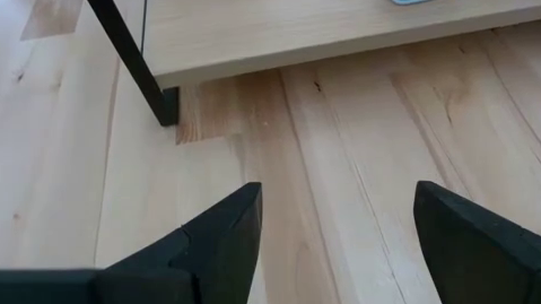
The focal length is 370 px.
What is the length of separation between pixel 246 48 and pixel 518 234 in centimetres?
19.0

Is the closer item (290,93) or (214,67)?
(214,67)

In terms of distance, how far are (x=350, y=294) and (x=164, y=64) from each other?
0.17 meters

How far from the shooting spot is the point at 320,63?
27.8 cm

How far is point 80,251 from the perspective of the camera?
0.704ft

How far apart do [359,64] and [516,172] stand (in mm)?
130

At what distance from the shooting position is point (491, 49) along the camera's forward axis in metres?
0.27

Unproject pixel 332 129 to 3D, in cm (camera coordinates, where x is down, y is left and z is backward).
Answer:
(-1.5, -4.1, -24.2)

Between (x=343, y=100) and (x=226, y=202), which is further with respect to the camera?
(x=343, y=100)

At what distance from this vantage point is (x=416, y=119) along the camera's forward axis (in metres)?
0.24

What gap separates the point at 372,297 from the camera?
7.09 inches

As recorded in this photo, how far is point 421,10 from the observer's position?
0.759 ft

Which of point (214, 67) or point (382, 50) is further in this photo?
point (382, 50)

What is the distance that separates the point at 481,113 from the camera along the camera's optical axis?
234mm

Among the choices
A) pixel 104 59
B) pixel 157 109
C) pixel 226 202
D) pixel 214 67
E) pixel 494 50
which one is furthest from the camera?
pixel 104 59

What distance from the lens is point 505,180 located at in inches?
8.04

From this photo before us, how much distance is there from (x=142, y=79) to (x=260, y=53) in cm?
7.1

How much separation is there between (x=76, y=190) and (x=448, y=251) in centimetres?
22.2

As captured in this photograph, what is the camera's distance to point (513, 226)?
2.83 inches

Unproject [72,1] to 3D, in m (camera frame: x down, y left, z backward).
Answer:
(-0.143, 0.186, -0.364)

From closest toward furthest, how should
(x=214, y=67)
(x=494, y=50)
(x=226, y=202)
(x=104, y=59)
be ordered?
(x=226, y=202) → (x=214, y=67) → (x=494, y=50) → (x=104, y=59)

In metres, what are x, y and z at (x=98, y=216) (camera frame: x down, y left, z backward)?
(0.037, 0.098, -0.226)

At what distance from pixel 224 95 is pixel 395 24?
0.419ft
